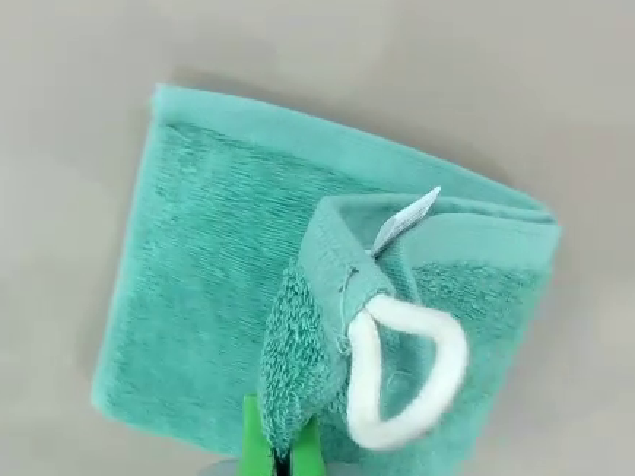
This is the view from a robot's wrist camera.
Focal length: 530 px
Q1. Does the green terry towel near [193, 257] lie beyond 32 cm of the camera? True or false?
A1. False.

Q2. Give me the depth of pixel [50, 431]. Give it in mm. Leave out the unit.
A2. 264

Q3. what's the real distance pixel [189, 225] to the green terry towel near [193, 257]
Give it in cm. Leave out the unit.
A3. 1.5

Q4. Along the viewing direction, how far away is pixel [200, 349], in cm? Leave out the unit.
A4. 24.2

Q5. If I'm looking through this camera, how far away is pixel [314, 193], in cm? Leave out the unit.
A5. 22.7

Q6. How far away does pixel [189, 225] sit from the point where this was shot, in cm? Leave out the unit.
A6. 23.0

